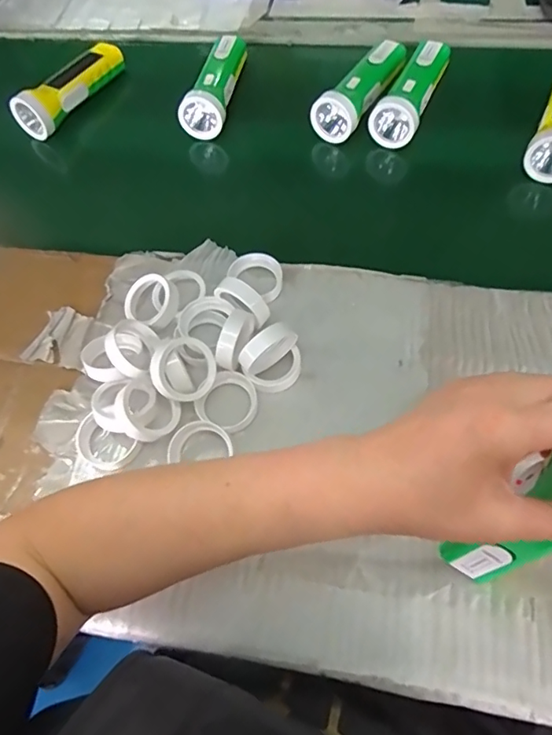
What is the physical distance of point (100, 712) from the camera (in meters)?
0.196

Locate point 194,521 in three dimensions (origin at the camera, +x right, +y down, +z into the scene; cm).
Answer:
(-4.4, 8.3, 27.1)

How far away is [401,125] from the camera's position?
0.571 m

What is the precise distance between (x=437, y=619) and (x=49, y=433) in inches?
13.59

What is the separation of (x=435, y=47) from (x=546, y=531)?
61.2 centimetres

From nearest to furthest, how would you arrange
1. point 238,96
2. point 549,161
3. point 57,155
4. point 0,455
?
1. point 0,455
2. point 549,161
3. point 57,155
4. point 238,96

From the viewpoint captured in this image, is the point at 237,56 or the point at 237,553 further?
the point at 237,56

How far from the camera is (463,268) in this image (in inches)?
27.99

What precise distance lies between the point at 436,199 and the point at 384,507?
574 millimetres

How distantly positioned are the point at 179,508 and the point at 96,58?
65.7 cm

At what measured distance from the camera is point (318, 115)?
0.583 m

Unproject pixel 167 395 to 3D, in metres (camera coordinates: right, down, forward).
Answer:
(-0.088, 0.023, 0.410)

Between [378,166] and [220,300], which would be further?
[378,166]

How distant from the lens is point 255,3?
74.8 centimetres

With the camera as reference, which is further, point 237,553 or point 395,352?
point 395,352

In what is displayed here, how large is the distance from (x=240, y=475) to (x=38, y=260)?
1.276 feet

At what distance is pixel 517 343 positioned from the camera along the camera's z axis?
1.447 ft

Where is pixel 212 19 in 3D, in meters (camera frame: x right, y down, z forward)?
(-0.092, -0.509, 0.734)

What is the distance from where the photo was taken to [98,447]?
429 millimetres

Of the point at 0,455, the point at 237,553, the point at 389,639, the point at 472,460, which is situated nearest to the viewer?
the point at 472,460

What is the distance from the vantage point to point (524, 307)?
18.21 inches

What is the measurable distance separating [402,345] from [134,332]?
0.245m

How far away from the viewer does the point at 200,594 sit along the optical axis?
0.366 meters
